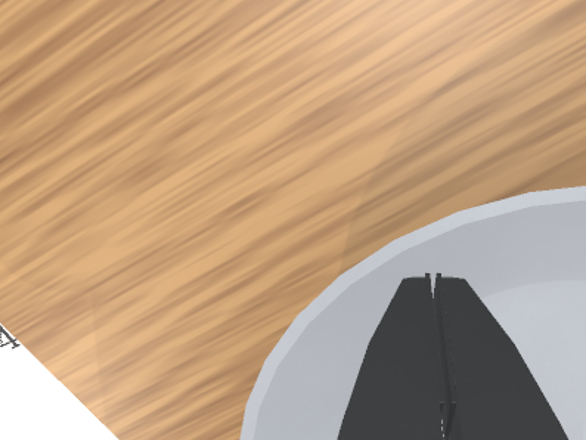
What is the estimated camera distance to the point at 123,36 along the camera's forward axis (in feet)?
0.490

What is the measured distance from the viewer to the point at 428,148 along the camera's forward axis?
6.02 inches

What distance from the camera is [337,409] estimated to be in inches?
6.96

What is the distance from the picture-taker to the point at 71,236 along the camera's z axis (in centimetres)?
17.4

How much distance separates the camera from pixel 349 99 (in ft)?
0.492

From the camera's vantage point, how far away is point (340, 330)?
0.512 ft

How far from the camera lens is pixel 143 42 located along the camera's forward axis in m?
0.149

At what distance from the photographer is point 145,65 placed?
15.2 cm

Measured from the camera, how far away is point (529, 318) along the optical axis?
6.53 inches
